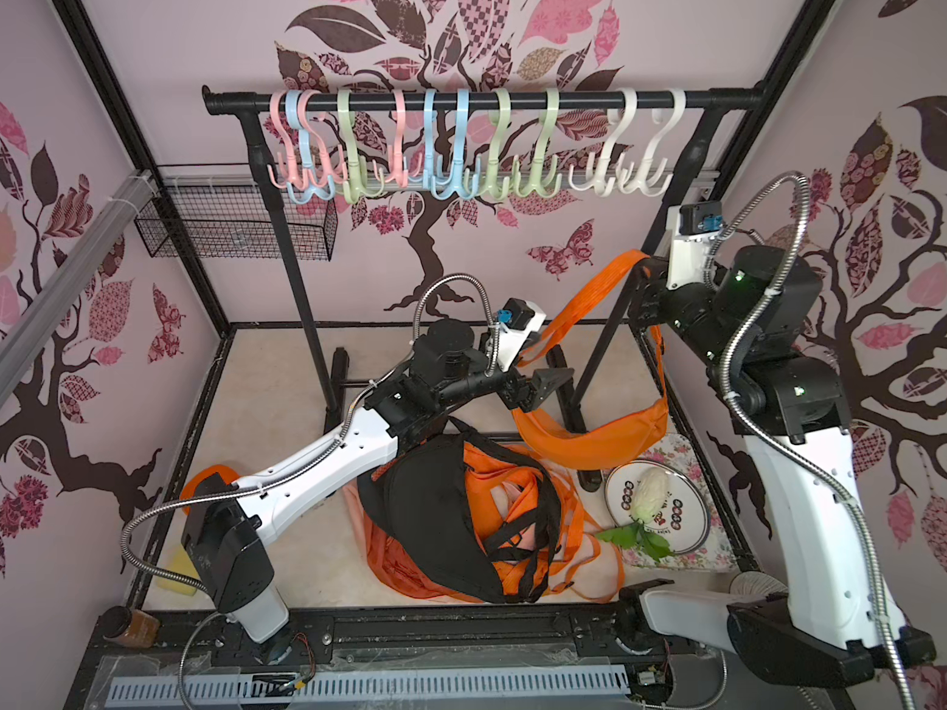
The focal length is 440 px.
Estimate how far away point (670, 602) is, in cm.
59.5
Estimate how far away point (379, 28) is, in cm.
74.8
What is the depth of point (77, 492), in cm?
72.9
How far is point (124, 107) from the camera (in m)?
0.808
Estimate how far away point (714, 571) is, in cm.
81.5
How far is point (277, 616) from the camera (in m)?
0.615
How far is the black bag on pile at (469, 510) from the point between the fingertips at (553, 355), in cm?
33.7
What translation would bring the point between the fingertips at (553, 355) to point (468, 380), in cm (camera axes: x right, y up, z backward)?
-13.4, -3.4, 7.2
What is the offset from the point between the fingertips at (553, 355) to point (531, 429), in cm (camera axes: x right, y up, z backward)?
0.5, -13.1, -14.7
